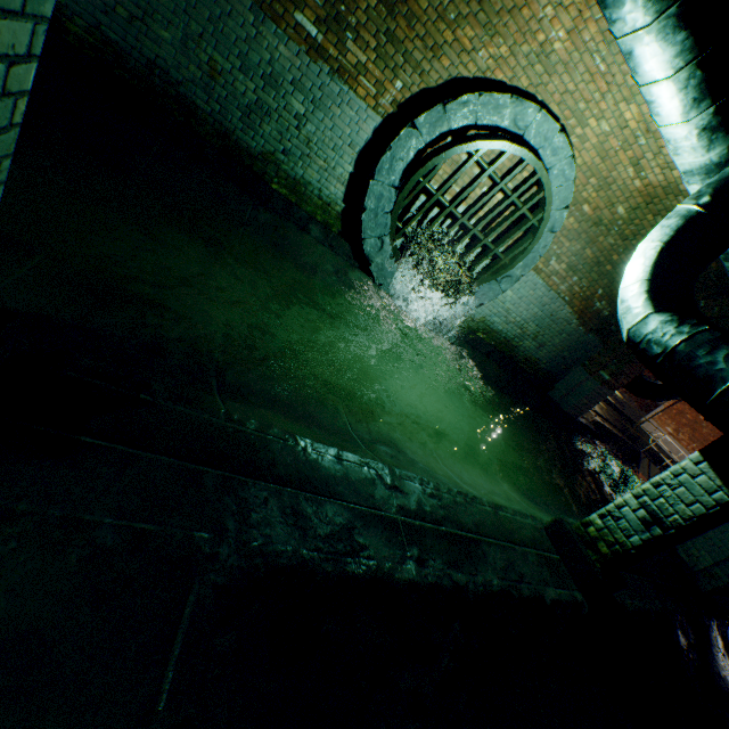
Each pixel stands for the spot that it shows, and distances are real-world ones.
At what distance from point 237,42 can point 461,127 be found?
9.76 feet

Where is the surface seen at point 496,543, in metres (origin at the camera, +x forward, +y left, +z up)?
(2.98, -1.07, -1.47)

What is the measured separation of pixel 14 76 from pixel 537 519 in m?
4.59

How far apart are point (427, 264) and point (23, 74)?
6.08 meters

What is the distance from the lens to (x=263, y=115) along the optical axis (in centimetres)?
481

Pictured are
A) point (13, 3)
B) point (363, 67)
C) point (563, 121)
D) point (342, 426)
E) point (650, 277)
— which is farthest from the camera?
point (563, 121)

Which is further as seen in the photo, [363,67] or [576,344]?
[576,344]

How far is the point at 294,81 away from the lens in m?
4.64

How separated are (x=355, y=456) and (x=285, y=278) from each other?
308 cm

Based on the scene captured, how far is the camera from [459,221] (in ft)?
19.1

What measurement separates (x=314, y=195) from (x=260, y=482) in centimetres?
485

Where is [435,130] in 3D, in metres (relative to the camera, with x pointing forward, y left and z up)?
(5.00, -0.98, 3.21)

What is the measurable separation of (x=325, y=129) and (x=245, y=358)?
375cm

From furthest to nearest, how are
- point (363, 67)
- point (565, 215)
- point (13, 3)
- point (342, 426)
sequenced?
point (565, 215)
point (363, 67)
point (342, 426)
point (13, 3)

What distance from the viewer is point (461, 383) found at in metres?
6.77

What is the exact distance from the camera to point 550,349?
865cm

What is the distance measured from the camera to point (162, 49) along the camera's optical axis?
167 inches

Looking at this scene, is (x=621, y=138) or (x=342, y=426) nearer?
(x=342, y=426)

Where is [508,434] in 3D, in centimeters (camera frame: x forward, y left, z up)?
(687, -271, -132)

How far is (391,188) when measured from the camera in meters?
5.41

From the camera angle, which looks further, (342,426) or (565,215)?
(565,215)

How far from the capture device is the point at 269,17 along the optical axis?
4227mm

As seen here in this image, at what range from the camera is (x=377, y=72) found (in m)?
4.71
